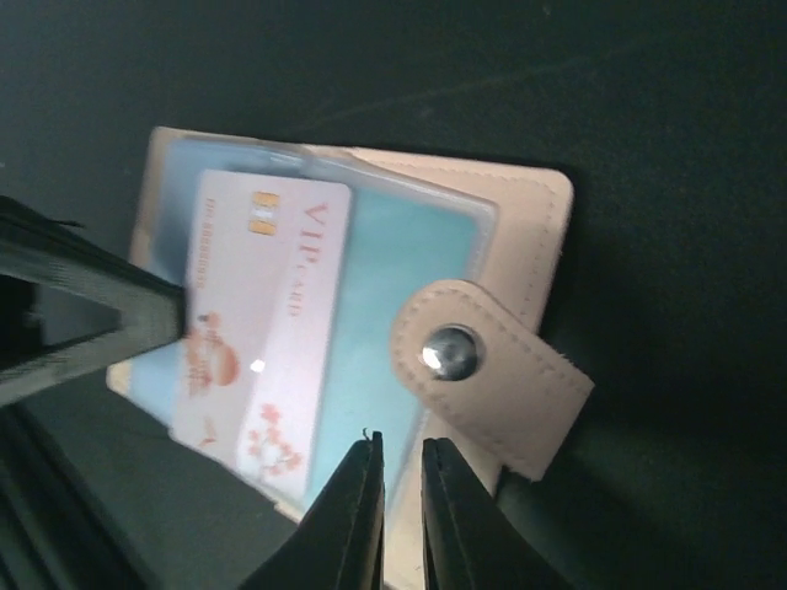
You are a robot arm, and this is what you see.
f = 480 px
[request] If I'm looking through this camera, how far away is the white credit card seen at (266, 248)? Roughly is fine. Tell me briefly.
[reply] About 136 mm.
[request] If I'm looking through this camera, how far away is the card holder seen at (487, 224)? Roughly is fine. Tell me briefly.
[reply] About 107 mm.
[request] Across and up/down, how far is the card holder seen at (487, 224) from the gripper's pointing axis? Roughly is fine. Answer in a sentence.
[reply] You'd move 19 mm to the right and 39 mm up.
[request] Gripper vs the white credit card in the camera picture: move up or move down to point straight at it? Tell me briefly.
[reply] Up from the camera's view.
